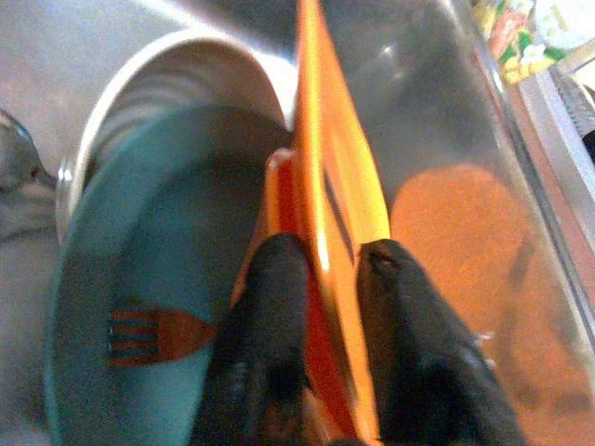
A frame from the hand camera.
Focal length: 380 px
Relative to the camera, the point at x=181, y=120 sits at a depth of one hundred fifty-three millimetres.
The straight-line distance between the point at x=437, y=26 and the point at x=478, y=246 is one hundred sixty-six millimetres.
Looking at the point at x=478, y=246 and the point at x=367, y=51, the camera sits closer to the point at x=478, y=246.
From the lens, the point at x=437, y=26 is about two hundred seventy-seven millimetres away.
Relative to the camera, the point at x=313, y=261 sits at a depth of eighty-seven millimetres.
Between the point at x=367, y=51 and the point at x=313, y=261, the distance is two hundred sixty-six millimetres.
